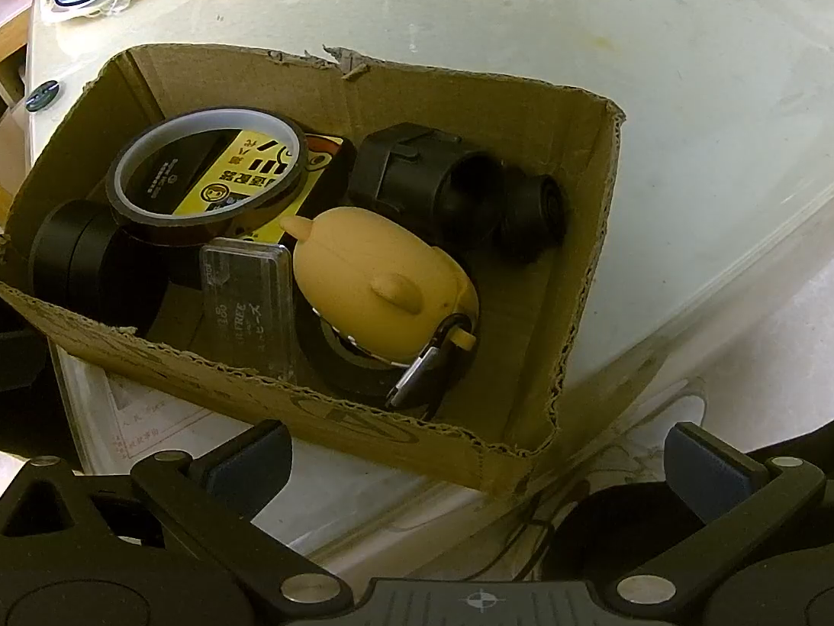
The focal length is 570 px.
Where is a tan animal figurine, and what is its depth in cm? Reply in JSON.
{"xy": [366, 272], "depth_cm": 16.9}
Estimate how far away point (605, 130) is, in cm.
20.0
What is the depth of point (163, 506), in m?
0.068
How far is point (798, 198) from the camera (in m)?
0.281
